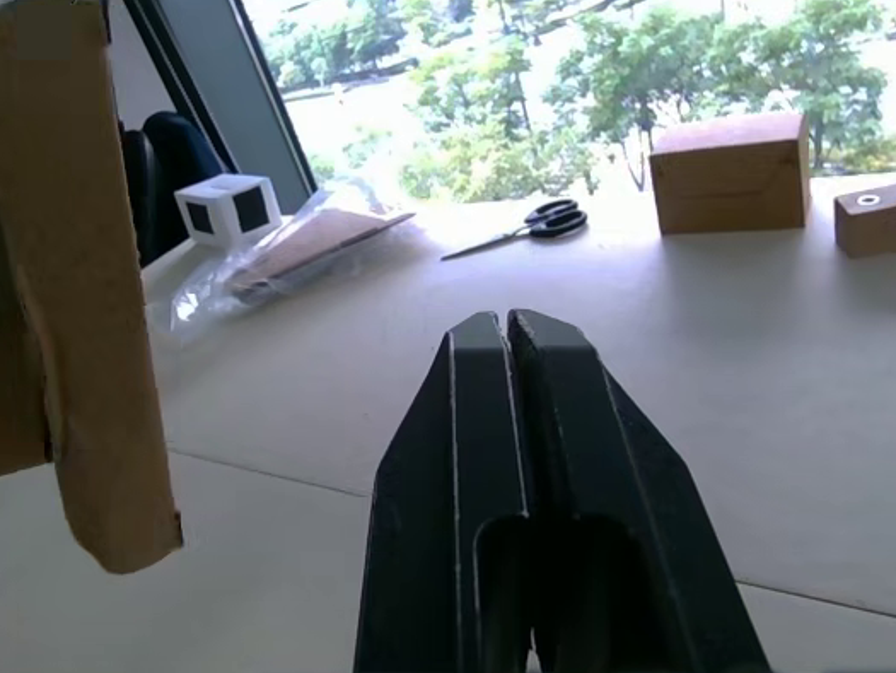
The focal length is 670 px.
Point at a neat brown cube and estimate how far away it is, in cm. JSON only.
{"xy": [729, 173], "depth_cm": 44.1}
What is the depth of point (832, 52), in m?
1.024
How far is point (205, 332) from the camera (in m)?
0.604
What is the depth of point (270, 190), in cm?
70.3
